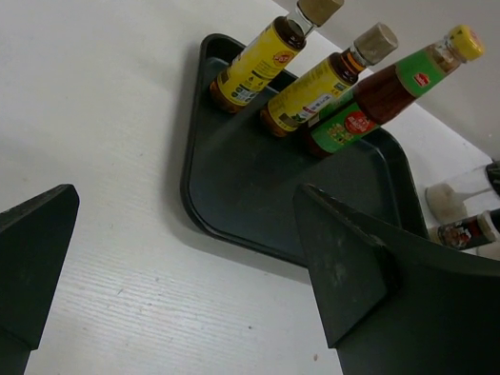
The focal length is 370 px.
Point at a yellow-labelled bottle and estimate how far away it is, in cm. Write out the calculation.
Position in the image: (282, 41)
Edge pixels: (263, 32), (290, 60)
Apparent span = √((290 − 263)² + (60 − 32)²) = 39 px
True span ≈ 3.5 cm
Depth = focal length × true span ÷ apparent span = 370 × 3.5 ÷ 39 = 33.2 cm
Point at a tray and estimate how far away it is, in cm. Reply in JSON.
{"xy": [242, 174], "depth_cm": 36.5}
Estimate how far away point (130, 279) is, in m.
0.259
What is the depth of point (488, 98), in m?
0.696
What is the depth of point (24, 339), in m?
0.107
